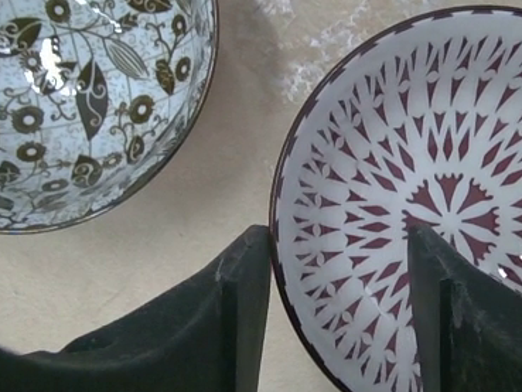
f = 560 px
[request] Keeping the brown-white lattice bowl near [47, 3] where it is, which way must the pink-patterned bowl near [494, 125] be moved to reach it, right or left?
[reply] Left
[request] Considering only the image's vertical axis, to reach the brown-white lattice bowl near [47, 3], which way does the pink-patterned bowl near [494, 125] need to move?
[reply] Up
